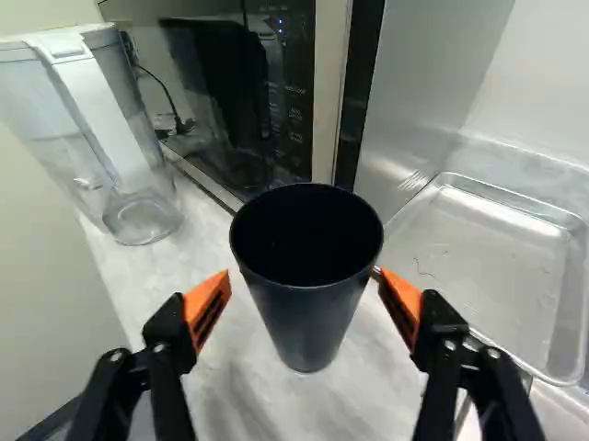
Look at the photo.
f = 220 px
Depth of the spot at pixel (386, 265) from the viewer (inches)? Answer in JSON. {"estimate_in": 12.3}
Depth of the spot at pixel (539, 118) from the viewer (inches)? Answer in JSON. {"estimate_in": 14.2}
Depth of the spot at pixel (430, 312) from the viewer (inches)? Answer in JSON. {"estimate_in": 4.6}
